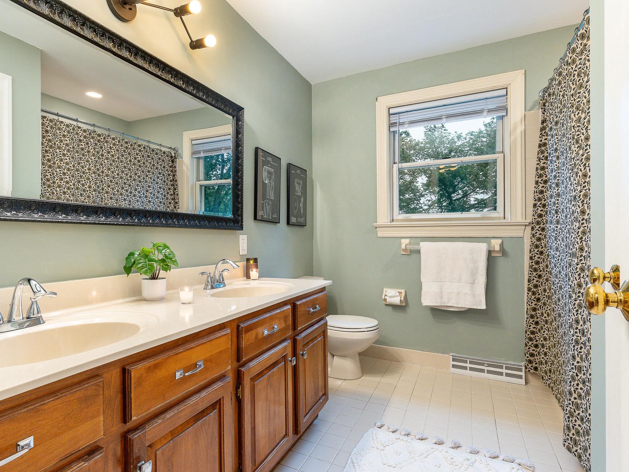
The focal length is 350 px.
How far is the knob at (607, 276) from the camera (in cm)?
92.7
